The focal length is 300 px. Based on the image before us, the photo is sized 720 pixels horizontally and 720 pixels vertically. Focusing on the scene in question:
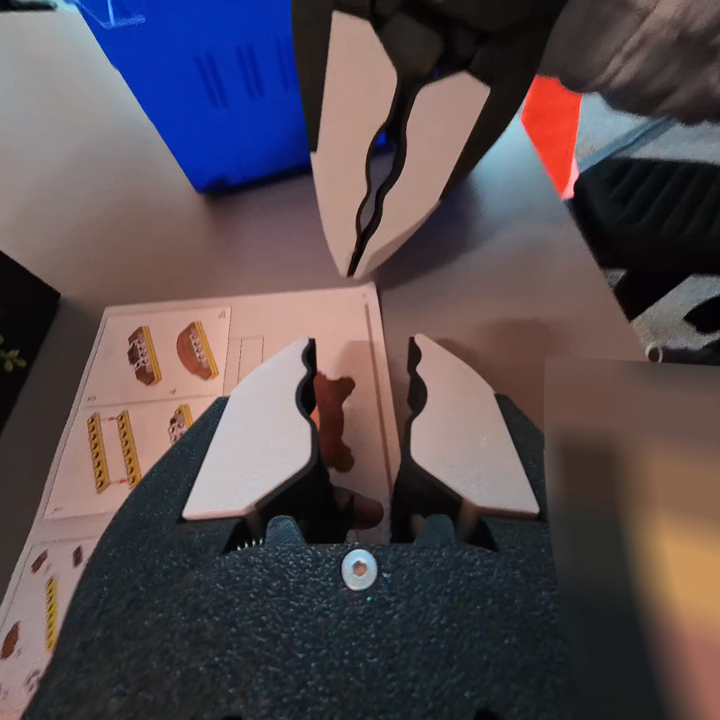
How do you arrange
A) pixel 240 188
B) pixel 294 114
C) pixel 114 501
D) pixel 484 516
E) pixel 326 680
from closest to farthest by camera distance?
pixel 326 680, pixel 484 516, pixel 114 501, pixel 294 114, pixel 240 188

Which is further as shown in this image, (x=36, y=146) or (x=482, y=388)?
(x=36, y=146)

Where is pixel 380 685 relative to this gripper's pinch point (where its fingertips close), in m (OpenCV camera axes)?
(0.002, 0.050, -0.106)

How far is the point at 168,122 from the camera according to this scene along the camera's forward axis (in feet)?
0.60

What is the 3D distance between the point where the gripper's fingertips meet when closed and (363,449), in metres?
0.06

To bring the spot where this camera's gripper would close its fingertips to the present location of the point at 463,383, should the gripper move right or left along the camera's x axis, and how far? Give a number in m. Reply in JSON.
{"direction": "right", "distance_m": 0.033}

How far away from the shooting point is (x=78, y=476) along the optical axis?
15.2 centimetres

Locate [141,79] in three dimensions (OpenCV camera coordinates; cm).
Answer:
(-11.7, -15.1, 16.2)

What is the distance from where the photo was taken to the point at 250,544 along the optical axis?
0.217ft

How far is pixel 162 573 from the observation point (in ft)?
0.17

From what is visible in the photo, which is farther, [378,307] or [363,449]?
[378,307]

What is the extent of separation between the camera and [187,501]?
0.06m

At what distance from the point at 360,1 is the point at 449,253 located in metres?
0.14

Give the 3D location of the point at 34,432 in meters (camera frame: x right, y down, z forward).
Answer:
(-0.173, 0.039, 0.161)

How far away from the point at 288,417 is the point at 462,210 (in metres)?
0.23

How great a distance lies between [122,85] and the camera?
0.32 meters

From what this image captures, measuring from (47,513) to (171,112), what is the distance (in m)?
0.23

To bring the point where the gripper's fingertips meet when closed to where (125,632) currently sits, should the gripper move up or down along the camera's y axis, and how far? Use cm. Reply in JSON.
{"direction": "down", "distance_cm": 5.1}

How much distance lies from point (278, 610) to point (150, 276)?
23.0cm

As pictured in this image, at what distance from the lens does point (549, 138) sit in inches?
39.53

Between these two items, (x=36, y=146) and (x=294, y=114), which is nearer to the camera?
(x=294, y=114)

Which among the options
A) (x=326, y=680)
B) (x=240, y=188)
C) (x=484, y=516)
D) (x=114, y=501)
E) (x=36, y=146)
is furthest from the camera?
(x=36, y=146)

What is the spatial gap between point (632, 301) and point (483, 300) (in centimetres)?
30.7

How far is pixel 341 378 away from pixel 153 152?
0.903 feet

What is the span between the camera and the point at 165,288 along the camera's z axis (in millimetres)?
203

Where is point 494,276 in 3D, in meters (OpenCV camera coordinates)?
(0.094, -0.058, 0.210)

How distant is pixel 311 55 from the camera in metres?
0.11
